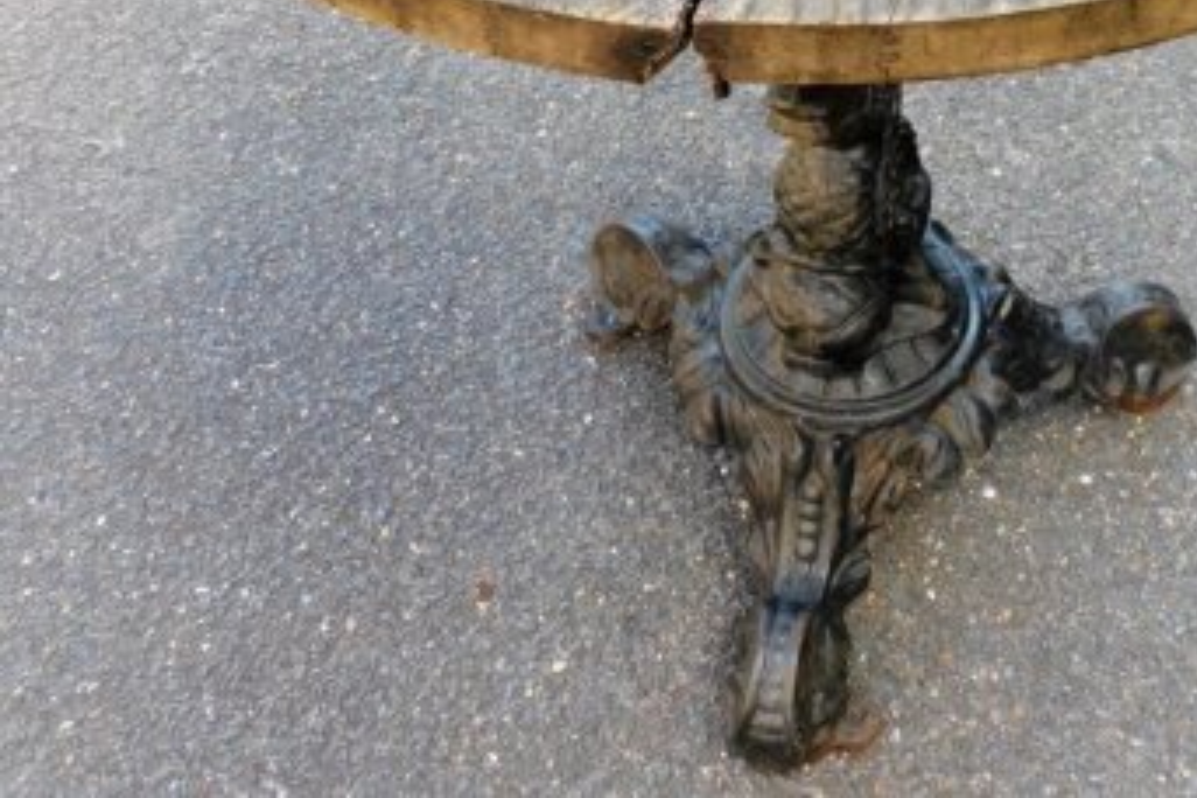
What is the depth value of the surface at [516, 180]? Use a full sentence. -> The camera sees the surface at [516, 180] at a depth of 2.23 meters.
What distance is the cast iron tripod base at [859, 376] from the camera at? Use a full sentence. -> Relative to the camera, the cast iron tripod base at [859, 376] sits at a depth of 1.97 meters.
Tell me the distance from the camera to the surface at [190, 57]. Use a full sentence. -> The surface at [190, 57] sits 2.35 meters from the camera.
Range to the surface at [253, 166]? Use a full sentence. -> The surface at [253, 166] lies at roughly 2.25 meters from the camera.
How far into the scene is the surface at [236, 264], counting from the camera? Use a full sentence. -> Measured from the camera, the surface at [236, 264] is 2.17 meters away.
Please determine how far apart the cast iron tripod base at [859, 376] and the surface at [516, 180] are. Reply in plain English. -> Straight-line distance, the cast iron tripod base at [859, 376] to the surface at [516, 180]: 0.39 meters.
